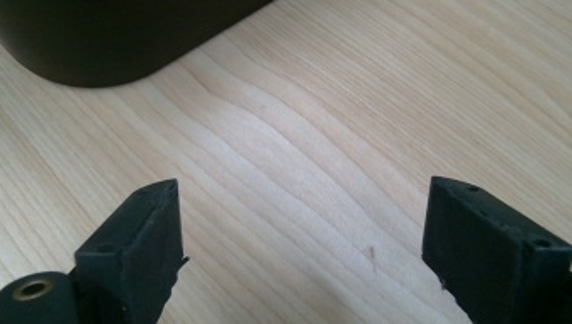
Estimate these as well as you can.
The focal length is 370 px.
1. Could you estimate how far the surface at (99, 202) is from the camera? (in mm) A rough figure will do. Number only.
133
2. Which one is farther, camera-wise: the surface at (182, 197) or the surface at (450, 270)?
surface at (182, 197)
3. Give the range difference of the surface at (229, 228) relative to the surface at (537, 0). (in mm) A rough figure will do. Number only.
-96
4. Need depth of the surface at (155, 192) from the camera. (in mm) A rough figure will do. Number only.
83
